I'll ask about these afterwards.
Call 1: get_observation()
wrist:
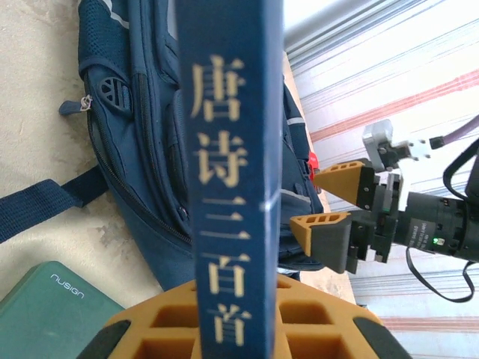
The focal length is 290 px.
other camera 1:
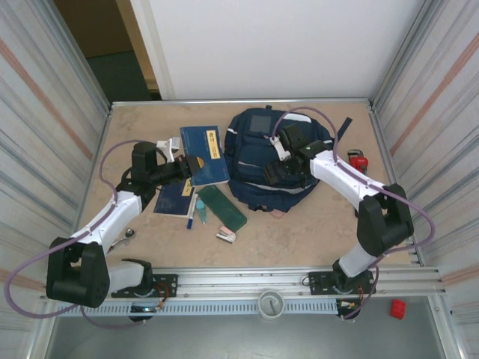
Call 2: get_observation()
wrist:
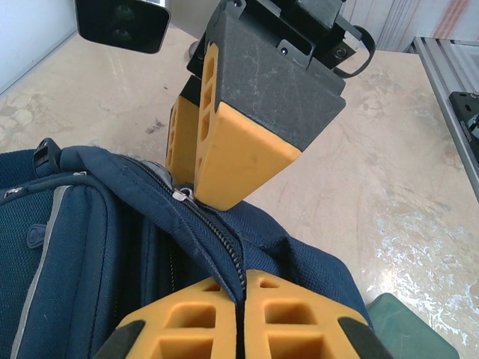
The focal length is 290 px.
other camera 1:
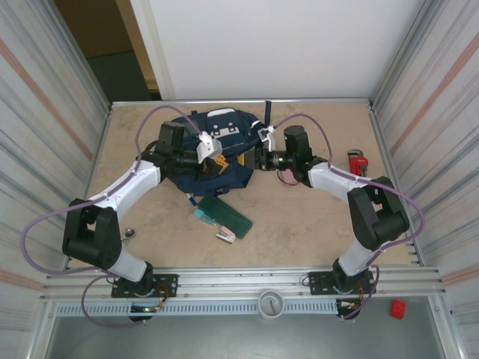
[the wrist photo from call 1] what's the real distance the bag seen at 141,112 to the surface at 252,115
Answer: roughly 24.3 cm
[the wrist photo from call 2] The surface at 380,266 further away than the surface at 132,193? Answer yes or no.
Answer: yes
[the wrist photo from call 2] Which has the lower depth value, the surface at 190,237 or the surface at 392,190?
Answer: The nearer one is the surface at 190,237.
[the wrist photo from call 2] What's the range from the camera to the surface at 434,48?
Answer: I'd say 59.4 cm.
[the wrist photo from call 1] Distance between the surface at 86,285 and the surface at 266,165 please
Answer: Approximately 21.5 cm.
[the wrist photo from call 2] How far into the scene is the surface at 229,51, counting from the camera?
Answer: Roughly 10.1 cm.
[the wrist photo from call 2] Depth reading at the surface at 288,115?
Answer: Approximately 10.7 cm.
